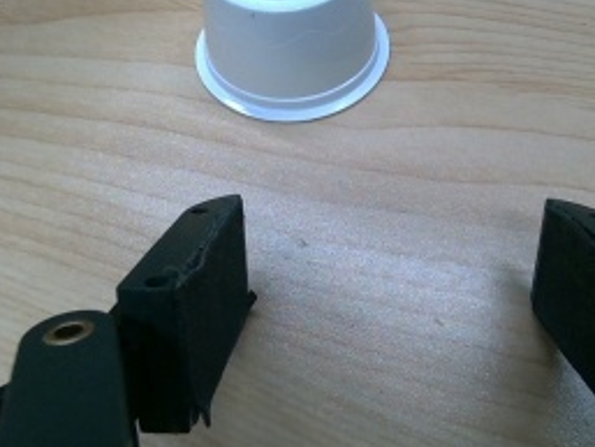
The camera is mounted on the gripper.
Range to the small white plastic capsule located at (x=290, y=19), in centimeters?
approx. 11.5 centimeters
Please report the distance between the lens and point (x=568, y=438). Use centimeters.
approx. 9.1 centimeters
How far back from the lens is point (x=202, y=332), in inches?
approx. 2.8 inches
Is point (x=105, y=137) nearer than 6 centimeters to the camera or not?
nope
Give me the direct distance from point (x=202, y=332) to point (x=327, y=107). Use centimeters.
approx. 7.8 centimeters
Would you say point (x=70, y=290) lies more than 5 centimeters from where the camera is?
yep
